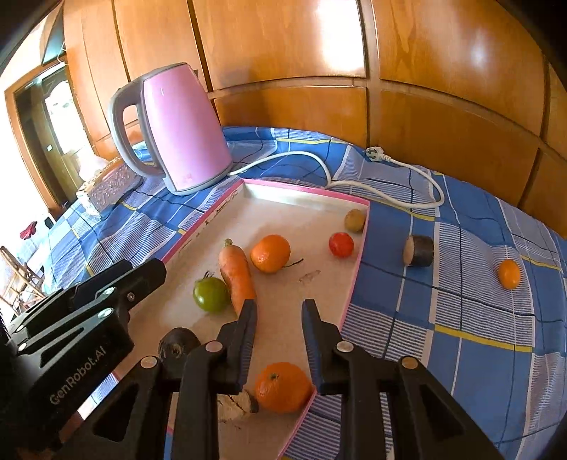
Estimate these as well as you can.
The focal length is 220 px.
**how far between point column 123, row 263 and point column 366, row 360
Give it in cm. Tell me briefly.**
About 16.7 cm.

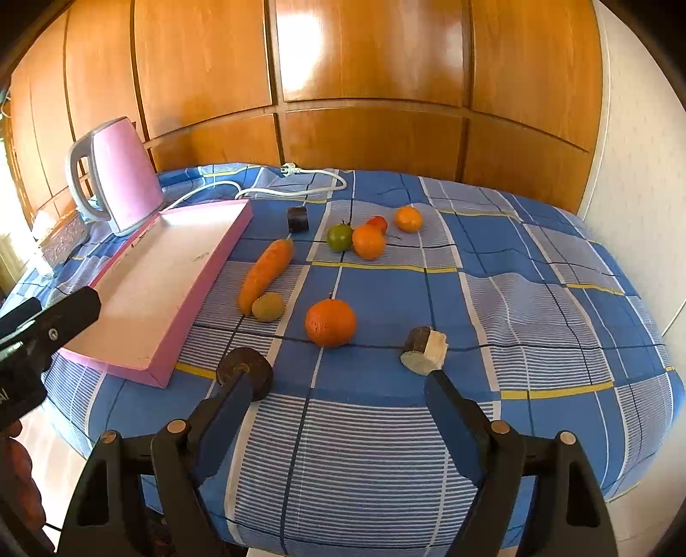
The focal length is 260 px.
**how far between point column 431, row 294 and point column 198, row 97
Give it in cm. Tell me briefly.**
About 62.4 cm.

